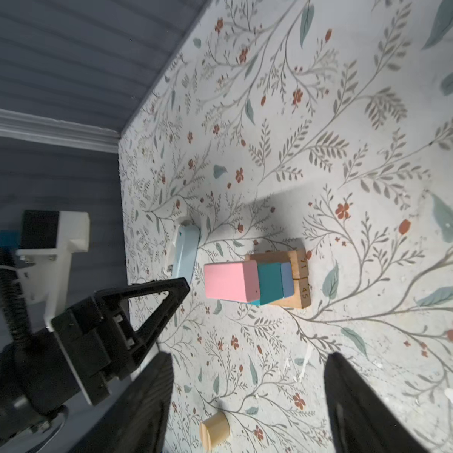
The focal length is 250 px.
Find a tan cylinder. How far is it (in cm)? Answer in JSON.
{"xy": [215, 427], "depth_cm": 33.4}
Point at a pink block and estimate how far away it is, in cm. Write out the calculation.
Position in the image: (230, 279)
Edge pixels: (230, 262), (233, 300)
Span in pixels = √((233 - 230)² + (300 - 262)²) = 38 px
True span ≈ 3.0 cm
Distance from the camera = focal length × true span / span in pixels = 250 × 3.0 / 38 = 19.7 cm
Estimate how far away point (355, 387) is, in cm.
7.3
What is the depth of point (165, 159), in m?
0.477
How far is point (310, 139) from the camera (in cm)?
23.5
